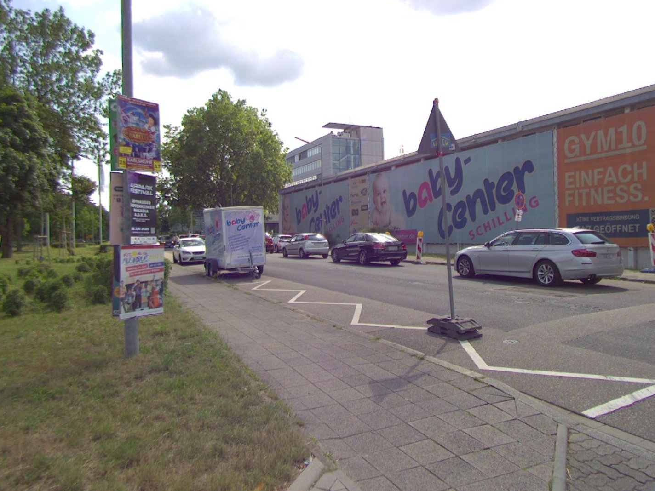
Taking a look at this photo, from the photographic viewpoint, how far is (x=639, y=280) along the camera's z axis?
1332 centimetres

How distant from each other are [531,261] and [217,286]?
8788 millimetres

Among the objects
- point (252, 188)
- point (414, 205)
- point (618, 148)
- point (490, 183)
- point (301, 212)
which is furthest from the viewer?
point (252, 188)

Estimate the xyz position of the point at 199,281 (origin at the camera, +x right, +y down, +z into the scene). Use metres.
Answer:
(-4.22, 1.14, 15.08)

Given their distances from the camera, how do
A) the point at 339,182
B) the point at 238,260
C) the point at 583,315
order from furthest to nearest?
the point at 339,182
the point at 238,260
the point at 583,315

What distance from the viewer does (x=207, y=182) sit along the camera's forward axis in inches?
2807

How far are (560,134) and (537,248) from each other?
588 inches

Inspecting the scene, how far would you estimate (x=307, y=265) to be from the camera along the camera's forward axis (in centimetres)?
2005

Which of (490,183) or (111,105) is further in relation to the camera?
(490,183)

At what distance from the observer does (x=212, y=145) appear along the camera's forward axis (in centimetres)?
6235

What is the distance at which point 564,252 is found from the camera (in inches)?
440

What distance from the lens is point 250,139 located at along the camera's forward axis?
6426 cm

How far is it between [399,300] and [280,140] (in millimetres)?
64988

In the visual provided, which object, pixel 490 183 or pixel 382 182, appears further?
pixel 382 182

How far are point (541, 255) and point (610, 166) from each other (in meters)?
13.2

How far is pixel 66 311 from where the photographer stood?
855cm

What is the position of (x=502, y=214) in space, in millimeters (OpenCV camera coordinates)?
(10539, -1780, 27438)

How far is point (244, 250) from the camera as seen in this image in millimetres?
16526

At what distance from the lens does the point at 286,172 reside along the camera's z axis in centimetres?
6861

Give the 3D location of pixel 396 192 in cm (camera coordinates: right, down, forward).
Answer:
(565, -418, 3711)

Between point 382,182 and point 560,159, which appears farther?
point 382,182

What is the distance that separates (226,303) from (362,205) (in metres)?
33.1

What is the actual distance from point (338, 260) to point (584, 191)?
12.8 m
